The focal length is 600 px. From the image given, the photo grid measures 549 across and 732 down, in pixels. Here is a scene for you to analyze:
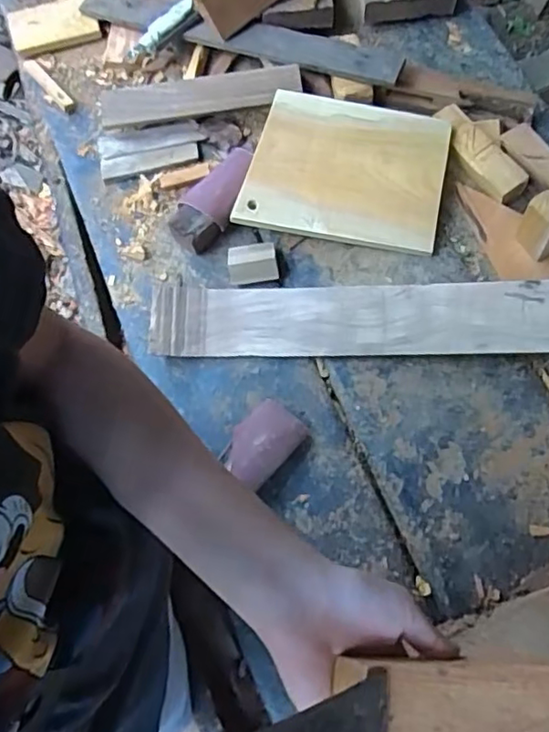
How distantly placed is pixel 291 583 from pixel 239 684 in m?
0.464

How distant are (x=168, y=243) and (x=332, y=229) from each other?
218mm

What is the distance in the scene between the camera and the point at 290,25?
816 millimetres

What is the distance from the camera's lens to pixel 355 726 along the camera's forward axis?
280 millimetres

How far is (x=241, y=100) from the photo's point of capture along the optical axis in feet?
2.593

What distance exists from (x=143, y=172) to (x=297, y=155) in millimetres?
220

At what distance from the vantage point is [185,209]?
74.7cm

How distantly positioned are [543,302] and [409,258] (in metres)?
0.171

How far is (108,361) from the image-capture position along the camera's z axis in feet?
1.175

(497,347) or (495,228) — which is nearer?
(497,347)

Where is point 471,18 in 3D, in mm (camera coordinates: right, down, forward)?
(297, -523, 839)

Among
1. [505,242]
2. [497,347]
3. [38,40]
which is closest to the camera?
[497,347]

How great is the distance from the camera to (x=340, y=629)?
0.317m

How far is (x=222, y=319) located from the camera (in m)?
0.727

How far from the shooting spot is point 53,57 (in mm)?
880

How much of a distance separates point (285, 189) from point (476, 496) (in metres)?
0.422

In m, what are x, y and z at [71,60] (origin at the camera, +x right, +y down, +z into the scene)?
(-0.304, -0.462, 0.886)

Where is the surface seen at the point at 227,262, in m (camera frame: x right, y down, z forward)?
(-0.058, -0.135, 0.762)

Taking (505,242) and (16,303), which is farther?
(505,242)

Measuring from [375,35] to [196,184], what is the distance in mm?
368

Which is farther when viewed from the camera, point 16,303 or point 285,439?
point 285,439

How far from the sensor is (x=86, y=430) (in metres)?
0.341

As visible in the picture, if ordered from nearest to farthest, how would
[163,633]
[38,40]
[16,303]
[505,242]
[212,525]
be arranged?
[16,303] < [212,525] < [163,633] < [505,242] < [38,40]
